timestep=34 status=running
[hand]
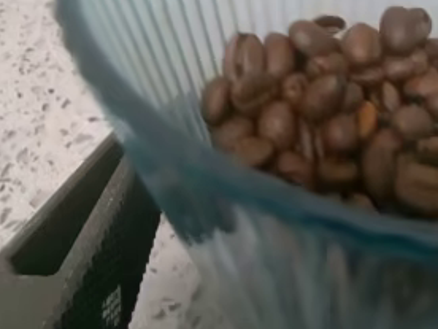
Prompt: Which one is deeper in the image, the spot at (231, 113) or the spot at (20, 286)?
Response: spot at (231, 113)

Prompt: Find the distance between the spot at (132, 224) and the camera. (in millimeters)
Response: 101

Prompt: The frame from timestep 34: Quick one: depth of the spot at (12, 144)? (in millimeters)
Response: 189

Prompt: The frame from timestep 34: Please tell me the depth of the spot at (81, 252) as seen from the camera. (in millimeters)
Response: 87

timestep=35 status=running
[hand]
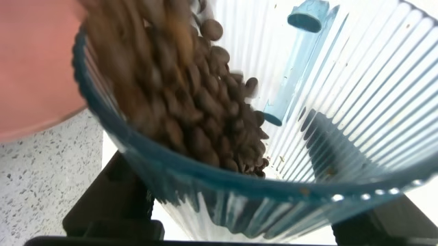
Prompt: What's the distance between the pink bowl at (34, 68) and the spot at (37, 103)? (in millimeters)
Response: 16

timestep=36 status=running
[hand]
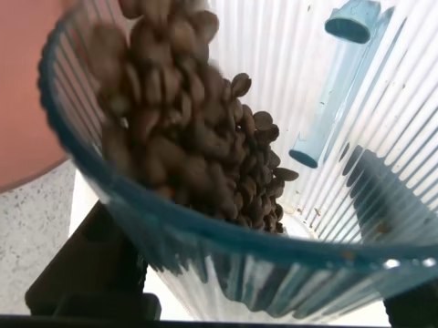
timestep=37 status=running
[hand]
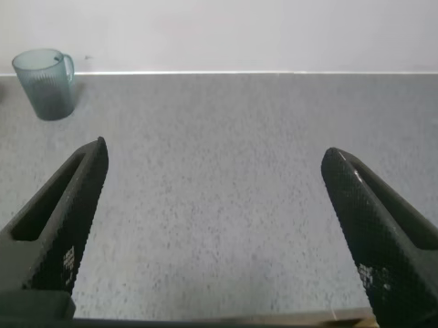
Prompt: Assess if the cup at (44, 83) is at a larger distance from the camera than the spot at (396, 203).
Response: yes

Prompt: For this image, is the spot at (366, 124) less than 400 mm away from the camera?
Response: no

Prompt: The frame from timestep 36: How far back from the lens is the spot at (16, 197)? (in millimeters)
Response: 196

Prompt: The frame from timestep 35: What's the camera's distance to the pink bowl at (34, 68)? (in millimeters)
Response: 76

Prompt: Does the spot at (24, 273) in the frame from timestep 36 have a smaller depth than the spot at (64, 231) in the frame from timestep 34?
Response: no

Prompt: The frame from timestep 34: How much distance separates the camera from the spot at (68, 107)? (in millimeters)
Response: 196

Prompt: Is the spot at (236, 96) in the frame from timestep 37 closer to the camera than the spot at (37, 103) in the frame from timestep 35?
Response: no

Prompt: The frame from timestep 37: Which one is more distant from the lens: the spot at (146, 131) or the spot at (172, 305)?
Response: spot at (146, 131)

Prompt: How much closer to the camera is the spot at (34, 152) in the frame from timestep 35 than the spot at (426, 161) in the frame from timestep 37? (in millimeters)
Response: 392

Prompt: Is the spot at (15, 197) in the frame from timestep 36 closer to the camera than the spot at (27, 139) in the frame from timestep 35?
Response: no

